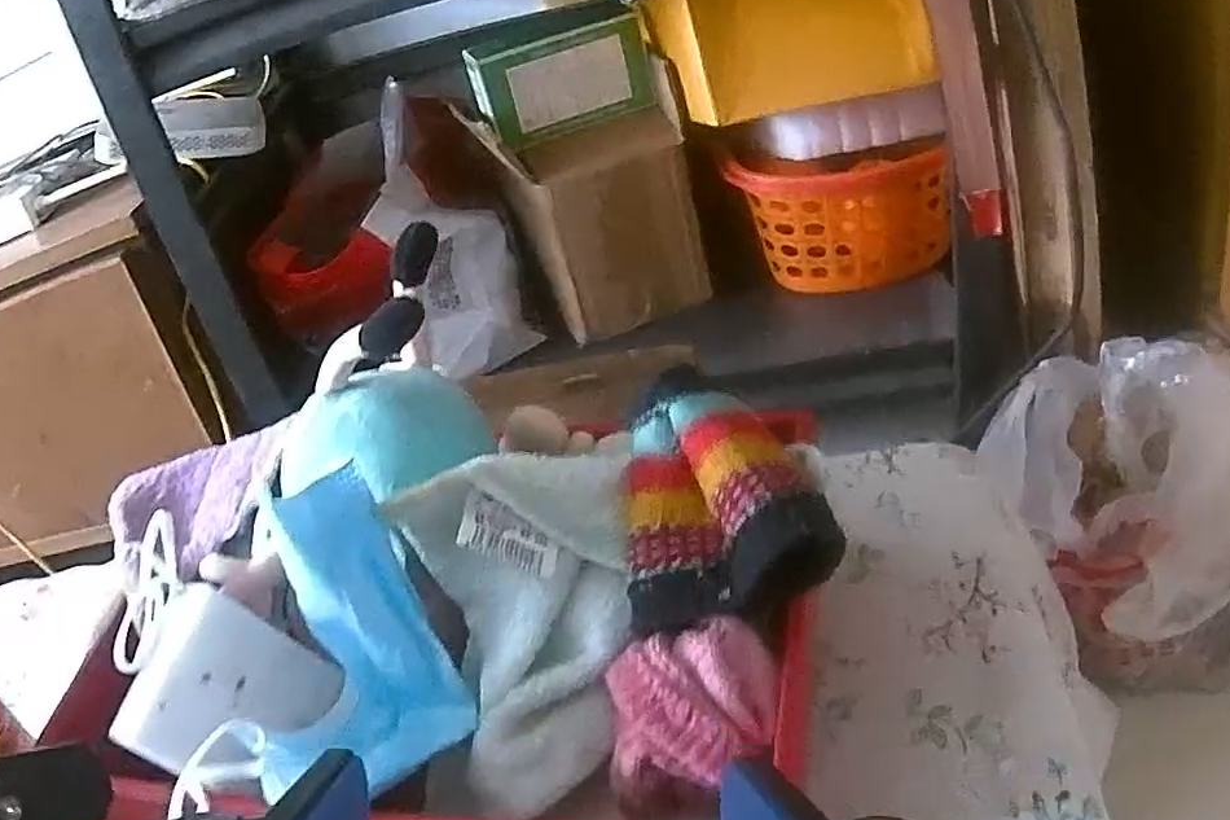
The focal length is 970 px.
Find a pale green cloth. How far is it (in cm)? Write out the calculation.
Position in the image: (536, 610)
Edge pixels: (501, 452), (595, 773)
Size in pixels = √((595 - 501)² + (773 - 452)²) = 334 px
True size ≈ 10.5 cm
Distance from the camera = focal length × true size / size in pixels = 970 × 10.5 / 334 = 30.5 cm
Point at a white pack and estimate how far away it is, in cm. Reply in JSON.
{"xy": [212, 688], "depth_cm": 29.7}
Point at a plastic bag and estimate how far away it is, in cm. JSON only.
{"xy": [1158, 507], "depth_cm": 49.2}
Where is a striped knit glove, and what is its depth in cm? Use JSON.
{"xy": [717, 494], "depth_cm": 28.3}
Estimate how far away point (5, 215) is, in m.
0.705
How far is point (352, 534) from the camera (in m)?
0.283
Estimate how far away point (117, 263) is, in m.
0.645
